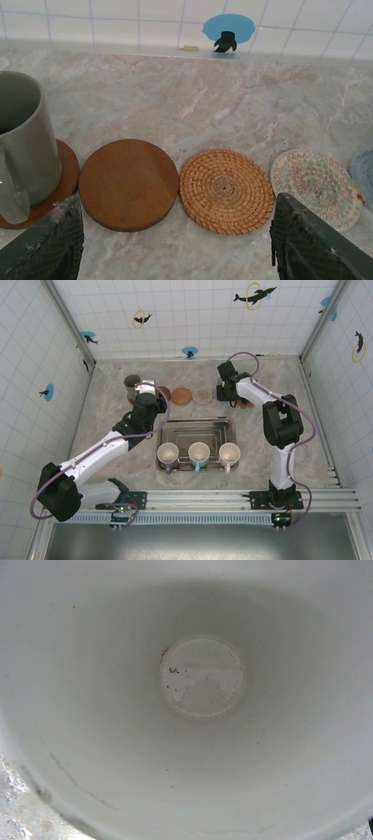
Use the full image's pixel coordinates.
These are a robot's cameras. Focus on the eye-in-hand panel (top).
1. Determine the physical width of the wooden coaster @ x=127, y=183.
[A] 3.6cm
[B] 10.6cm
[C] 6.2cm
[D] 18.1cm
[B]
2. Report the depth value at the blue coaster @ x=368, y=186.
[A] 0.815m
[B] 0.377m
[B]
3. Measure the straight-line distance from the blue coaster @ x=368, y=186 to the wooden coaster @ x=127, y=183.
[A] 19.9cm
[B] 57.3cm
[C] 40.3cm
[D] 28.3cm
[D]
